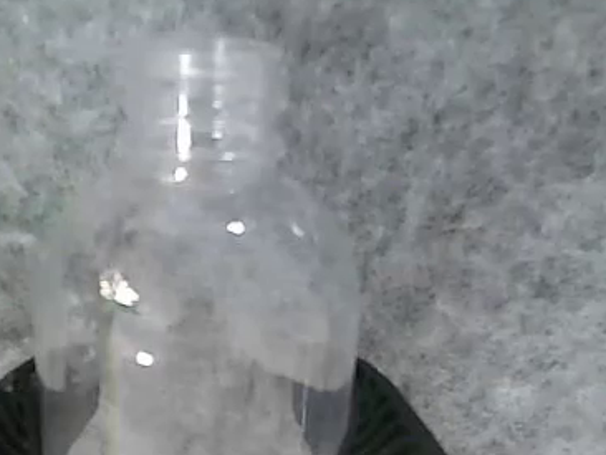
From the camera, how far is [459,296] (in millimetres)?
128

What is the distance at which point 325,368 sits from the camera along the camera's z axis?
0.393 feet

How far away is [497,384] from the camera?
0.445ft

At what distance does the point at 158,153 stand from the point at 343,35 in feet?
0.105

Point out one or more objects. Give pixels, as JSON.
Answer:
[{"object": "clear bottle", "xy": [186, 232]}]

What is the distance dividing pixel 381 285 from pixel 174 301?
35 mm

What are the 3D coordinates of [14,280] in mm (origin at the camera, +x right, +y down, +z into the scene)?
(-47, 9, 118)

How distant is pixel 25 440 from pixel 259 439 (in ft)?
0.122

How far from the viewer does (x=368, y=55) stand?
112mm

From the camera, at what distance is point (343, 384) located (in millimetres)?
121

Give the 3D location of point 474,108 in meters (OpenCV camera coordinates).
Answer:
(0.026, -0.018, 0.117)

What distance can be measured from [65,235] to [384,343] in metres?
0.056

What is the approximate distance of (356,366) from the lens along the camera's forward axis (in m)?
0.123

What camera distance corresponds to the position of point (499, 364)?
134 millimetres

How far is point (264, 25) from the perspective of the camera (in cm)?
10.9
